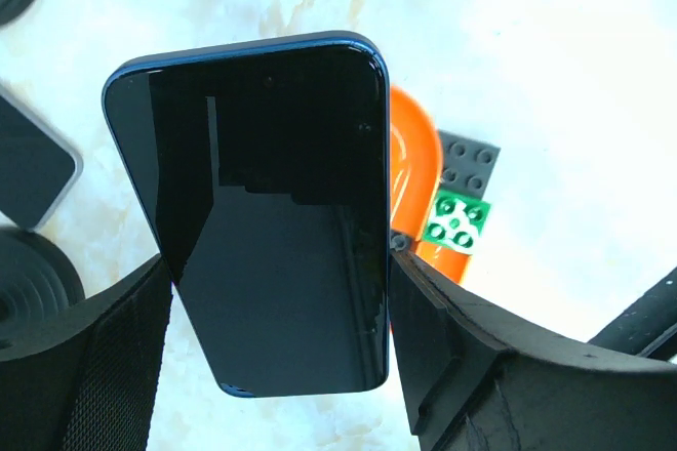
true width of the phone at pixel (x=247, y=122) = 0.068 metres
